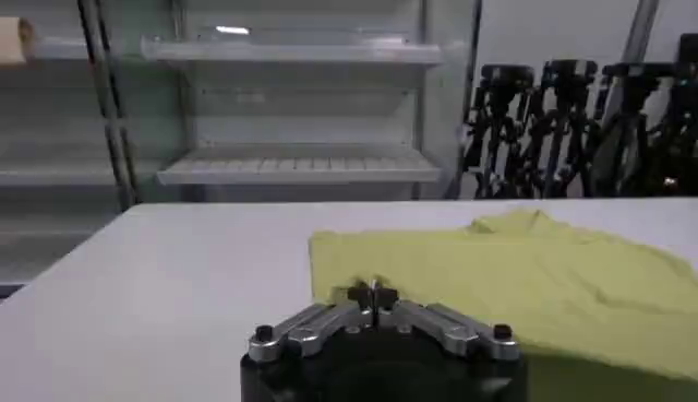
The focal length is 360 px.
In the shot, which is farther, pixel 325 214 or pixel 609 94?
pixel 609 94

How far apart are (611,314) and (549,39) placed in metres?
1.630

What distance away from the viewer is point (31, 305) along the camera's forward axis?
391 mm

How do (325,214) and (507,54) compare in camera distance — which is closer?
(325,214)

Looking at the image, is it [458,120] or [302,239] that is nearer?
[302,239]

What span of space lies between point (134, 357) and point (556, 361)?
378 millimetres

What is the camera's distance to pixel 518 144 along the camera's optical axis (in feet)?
3.902

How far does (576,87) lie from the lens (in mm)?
1276

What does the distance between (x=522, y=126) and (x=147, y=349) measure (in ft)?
3.892

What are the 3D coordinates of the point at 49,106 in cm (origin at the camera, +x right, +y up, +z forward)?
(-114.5, 37.7, 136.0)

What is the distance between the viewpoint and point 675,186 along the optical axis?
123.9 cm

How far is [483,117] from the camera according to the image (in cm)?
134.6

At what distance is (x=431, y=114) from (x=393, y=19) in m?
0.419

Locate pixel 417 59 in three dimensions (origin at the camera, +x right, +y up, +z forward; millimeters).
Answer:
(201, 437, 1075)

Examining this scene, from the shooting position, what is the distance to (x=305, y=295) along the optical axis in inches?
16.51

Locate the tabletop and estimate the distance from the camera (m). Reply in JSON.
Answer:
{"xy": [164, 284], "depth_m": 0.432}

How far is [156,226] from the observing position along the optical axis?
1.931ft

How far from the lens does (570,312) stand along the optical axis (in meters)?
0.386
